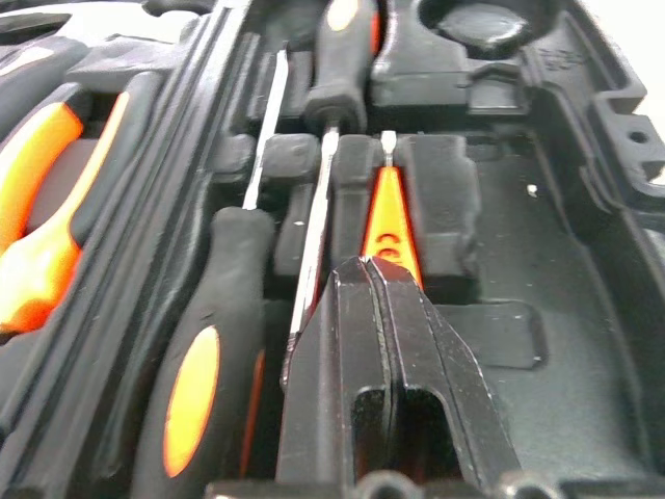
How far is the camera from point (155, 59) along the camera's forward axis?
16.3cm

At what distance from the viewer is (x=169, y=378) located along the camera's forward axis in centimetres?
9.1

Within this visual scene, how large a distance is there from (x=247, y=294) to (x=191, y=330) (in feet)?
0.051

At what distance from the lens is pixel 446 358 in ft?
0.274

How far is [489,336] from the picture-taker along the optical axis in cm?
10.8

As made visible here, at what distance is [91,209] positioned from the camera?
11.8 cm

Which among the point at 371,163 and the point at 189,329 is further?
the point at 371,163

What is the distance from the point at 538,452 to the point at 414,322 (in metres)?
0.041

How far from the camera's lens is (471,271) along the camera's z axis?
0.343ft

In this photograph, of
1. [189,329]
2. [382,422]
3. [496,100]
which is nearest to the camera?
[382,422]

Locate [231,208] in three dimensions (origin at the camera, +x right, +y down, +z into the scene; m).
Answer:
(-0.029, -0.013, 0.119)

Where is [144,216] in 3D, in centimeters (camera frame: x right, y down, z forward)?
(-5.2, -1.0, 11.4)

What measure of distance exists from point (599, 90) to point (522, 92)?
2.4cm

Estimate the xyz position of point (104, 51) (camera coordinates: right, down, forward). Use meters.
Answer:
(-0.096, -0.085, 0.170)

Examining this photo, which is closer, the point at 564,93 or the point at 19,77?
the point at 564,93

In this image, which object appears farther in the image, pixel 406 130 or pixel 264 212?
pixel 406 130

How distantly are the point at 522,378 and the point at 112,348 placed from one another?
9.8 cm

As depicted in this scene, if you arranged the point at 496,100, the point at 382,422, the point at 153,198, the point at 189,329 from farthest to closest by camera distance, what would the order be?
1. the point at 496,100
2. the point at 153,198
3. the point at 189,329
4. the point at 382,422

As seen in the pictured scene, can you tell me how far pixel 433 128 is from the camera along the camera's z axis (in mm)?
153

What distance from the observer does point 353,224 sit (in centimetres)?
11.7

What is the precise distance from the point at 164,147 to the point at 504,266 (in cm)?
11.1

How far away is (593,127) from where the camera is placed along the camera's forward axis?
0.122 m

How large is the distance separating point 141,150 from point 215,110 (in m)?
0.029
